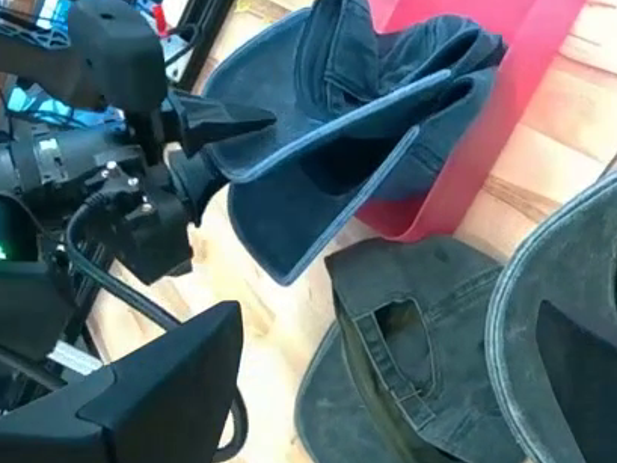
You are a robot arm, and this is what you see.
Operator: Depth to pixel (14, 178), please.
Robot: Maybe 11.2 in.
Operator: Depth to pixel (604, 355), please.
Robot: Maybe 3.1 in.
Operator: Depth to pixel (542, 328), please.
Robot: Maybe 4.0 in.
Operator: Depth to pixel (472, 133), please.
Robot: Maybe 13.0 in.
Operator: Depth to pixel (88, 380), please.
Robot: Maybe 2.8 in.
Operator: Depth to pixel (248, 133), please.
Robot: Maybe 13.4 in.
